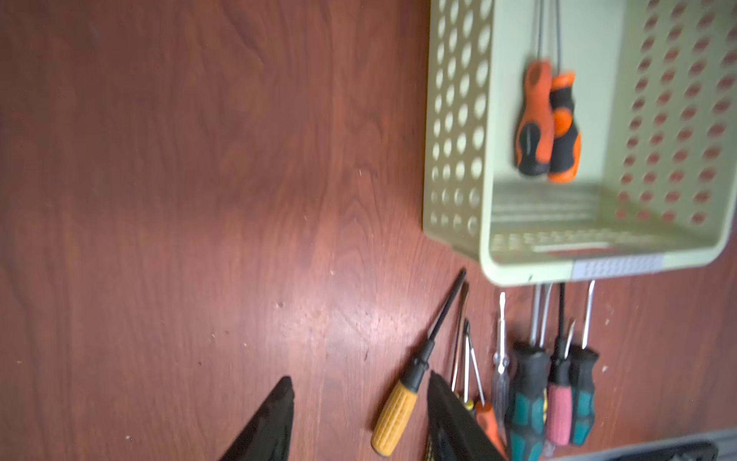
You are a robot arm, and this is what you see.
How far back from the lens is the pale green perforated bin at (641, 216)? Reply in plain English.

Around 223 mm.

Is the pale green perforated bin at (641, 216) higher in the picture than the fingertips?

Yes.

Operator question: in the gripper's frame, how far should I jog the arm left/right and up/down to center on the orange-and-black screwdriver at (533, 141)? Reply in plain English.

To center the orange-and-black screwdriver at (533, 141) on the tool axis, the gripper moves 140 mm to the right and 59 mm up.

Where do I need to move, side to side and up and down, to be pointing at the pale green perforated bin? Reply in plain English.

Shift 242 mm to the right and 3 mm up.

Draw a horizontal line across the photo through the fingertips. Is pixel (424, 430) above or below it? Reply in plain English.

Pixel (424, 430) appears below the fingertips in the photo.

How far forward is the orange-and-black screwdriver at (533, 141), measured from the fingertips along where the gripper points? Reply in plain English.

155 mm along the approach axis.

